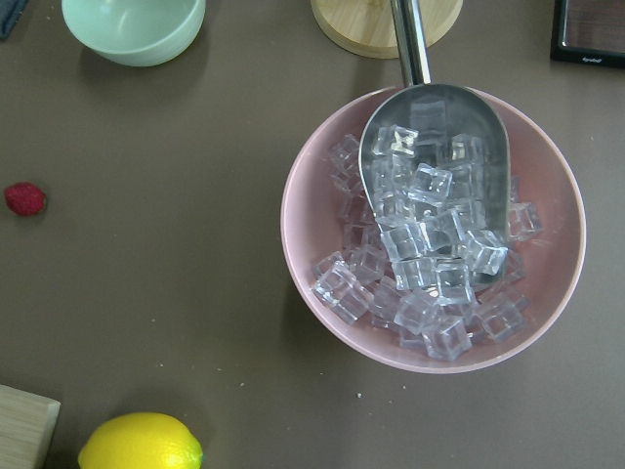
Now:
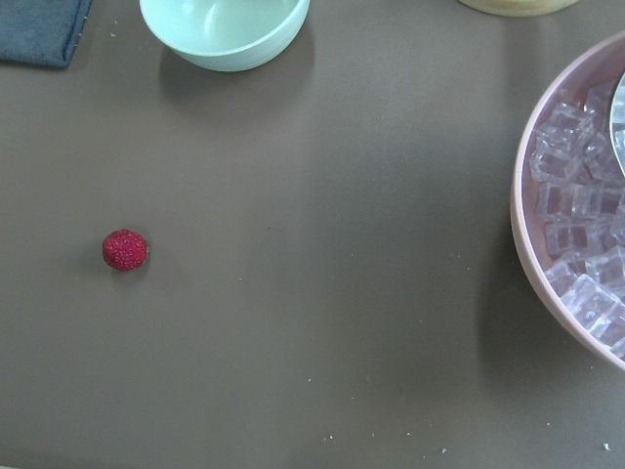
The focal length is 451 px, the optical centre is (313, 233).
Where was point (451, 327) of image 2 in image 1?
[267, 294]
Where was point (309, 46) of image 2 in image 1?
[204, 53]
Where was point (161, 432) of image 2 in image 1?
[32, 346]
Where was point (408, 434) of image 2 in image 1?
[218, 369]
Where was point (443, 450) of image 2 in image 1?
[242, 384]
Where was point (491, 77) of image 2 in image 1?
[339, 103]
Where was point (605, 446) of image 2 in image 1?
[358, 395]
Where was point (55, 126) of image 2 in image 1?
out of view
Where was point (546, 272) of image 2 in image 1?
[326, 256]
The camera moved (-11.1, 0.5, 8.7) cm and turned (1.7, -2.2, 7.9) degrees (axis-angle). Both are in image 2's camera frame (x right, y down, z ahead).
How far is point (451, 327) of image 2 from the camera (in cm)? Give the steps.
Match in image 1: (267, 294)
Lens distortion: small
Corrected for the turn = (267, 294) rotated by (-1.7, 2.2, -7.9) degrees = (294, 312)
Shift in x = 294 - 451 = -157 px
Pixels from centre = 294 - 313 = -19 px
Depth = (focal length · move right - pixels from centre · move ahead) / shift = (451 · (-11.1) - (-19) · 8.7) / (-157) = (-5006.1 - (-165.3)) / (-157) = -4840.8 / (-157) = 30.8 cm
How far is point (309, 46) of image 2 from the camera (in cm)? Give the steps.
Match in image 1: (204, 53)
Lens distortion: small
Corrected for the turn = (204, 53) rotated by (-1.7, 2.2, -7.9) degrees = (201, 85)
Shift in x = 201 - 309 = -108 px
Pixels from centre = 201 - 313 = -112 px
Depth = (focal length · move right - pixels from centre · move ahead) / shift = (451 · (-11.1) - (-112) · 8.7) / (-108) = (-5006.1 - (-974.4)) / (-108) = -4031.7 / (-108) = 37.3 cm
